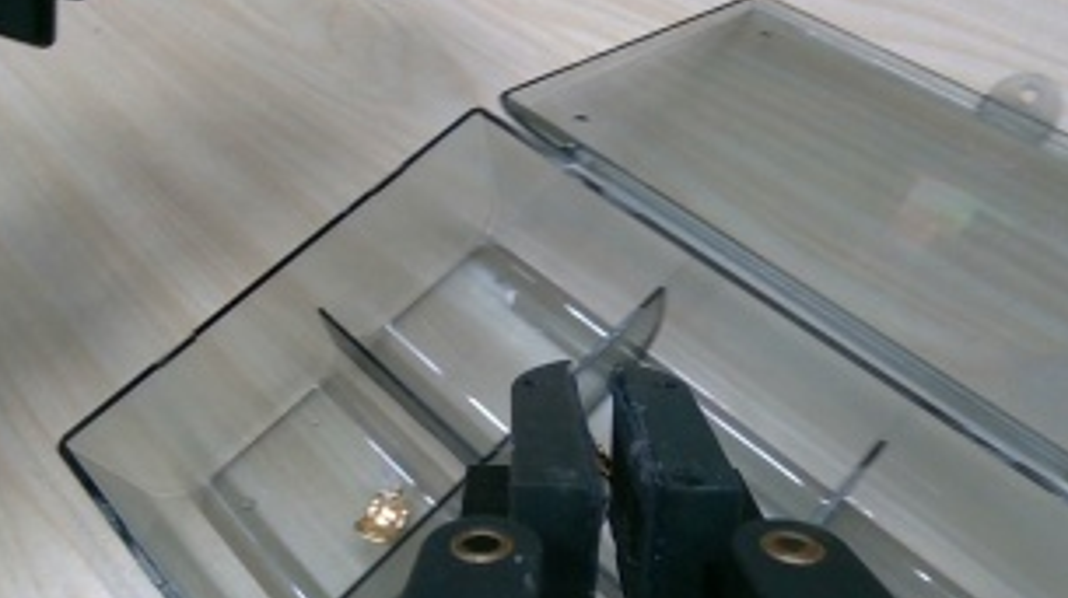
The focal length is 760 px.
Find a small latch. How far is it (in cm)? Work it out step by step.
Location: (1020, 106)
Edges: (995, 88), (1054, 118)
Size in pixels = √((1054 − 995)² + (118 − 88)²) = 66 px
Physical size ≈ 1.9 cm
Distance = focal length × physical size ÷ size in pixels = 760 × 1.9 ÷ 66 = 21.9 cm
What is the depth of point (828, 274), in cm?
20.6
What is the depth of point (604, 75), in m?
0.252
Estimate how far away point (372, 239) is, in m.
0.188
